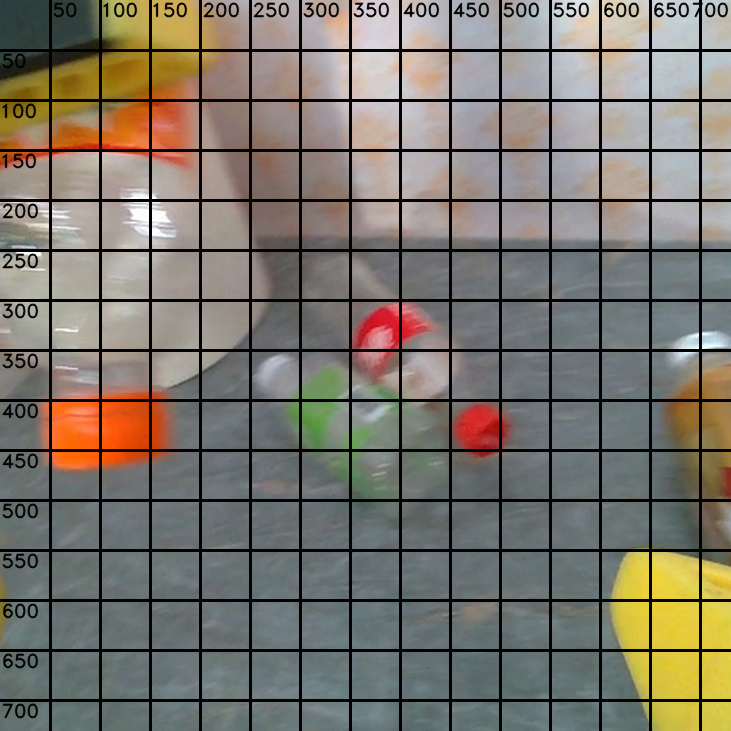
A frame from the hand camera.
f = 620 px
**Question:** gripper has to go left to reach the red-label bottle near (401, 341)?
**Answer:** Nope

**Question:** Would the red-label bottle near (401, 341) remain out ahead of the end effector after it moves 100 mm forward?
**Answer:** Yep

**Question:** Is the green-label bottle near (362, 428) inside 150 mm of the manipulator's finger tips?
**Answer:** Nope

